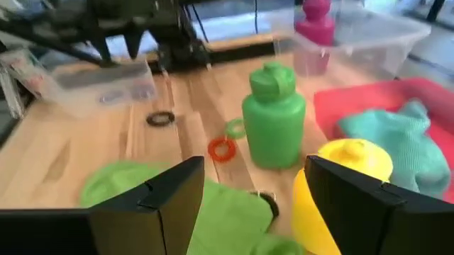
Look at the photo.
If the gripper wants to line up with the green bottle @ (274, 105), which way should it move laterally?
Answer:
Right
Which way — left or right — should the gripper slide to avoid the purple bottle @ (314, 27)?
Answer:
Left
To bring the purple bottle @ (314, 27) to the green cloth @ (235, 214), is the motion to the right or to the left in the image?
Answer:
Left
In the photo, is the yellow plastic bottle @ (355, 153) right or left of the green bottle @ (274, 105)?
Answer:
Right
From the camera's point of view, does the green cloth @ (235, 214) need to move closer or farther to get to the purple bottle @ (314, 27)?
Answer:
Farther
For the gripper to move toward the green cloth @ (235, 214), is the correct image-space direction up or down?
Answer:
Down
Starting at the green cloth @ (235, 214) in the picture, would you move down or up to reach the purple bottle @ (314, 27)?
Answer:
Up
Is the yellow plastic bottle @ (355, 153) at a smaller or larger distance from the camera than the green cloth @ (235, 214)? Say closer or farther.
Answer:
Closer
